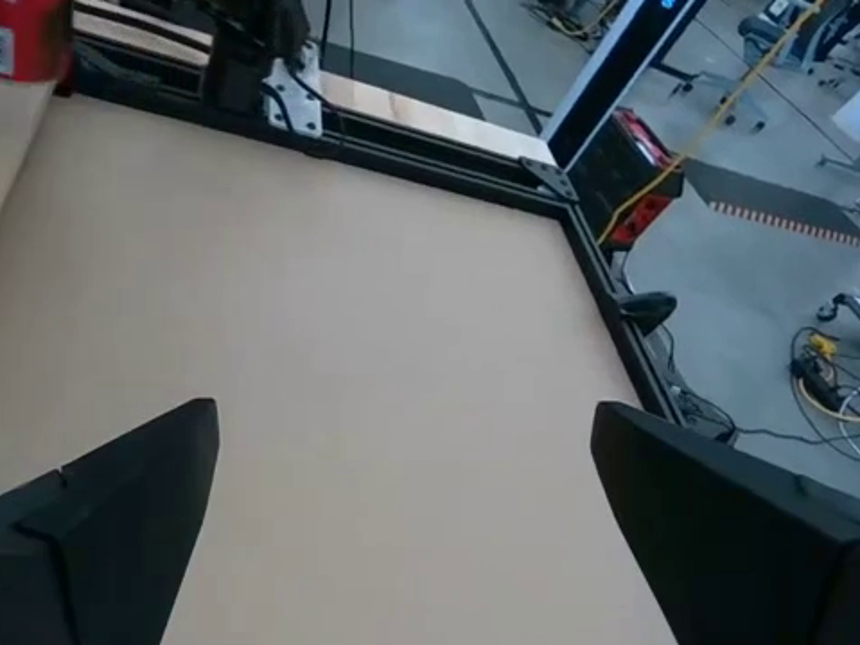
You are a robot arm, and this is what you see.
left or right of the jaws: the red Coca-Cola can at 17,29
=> left
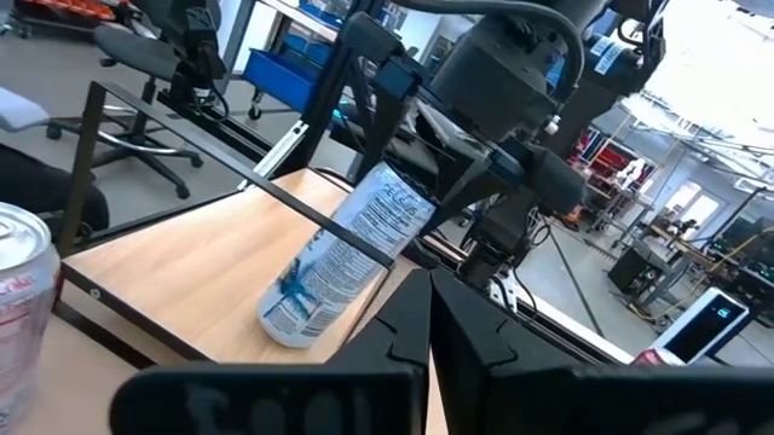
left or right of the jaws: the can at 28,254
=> left
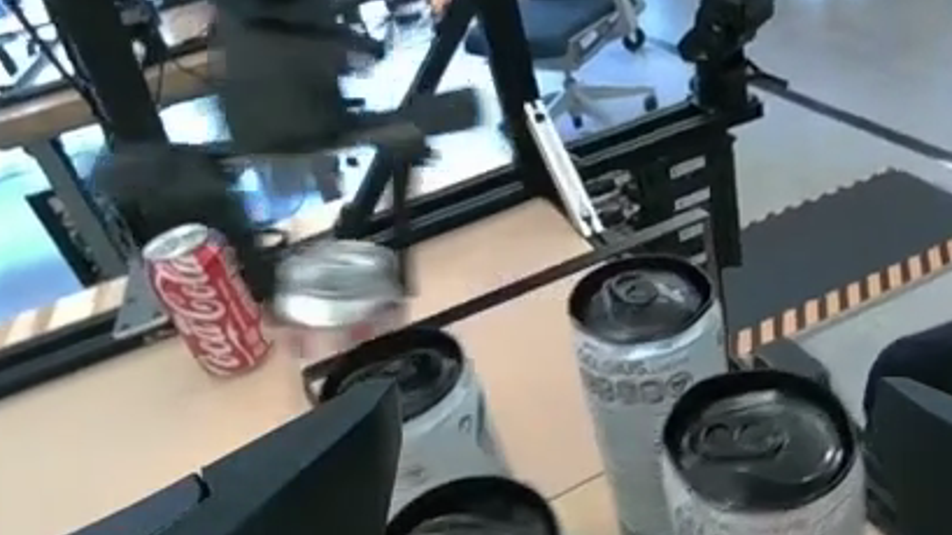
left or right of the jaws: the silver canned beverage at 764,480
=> right
